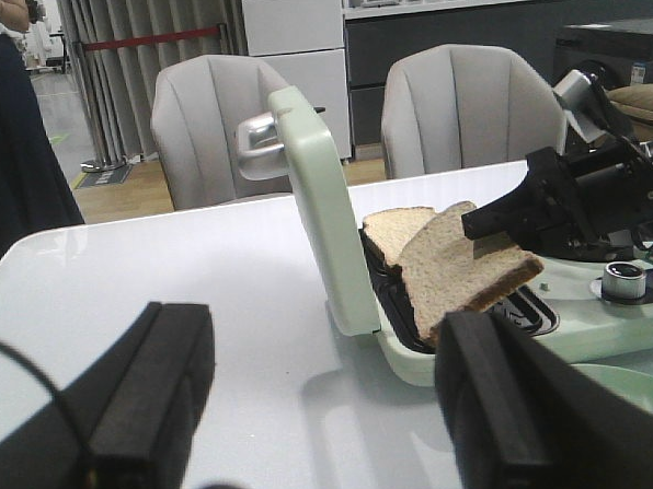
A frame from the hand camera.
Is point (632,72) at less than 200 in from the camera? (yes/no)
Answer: Yes.
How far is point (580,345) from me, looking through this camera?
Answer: 17.5 in, roughly.
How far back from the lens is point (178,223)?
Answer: 34.2 in from the camera.
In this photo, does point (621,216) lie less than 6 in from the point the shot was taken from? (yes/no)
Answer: No.
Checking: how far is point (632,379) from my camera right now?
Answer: Depth: 17.3 in.
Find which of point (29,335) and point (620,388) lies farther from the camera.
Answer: I'd go with point (29,335).
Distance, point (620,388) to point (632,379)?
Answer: I get 0.5 in.
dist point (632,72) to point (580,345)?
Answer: The distance is about 73.1 in.
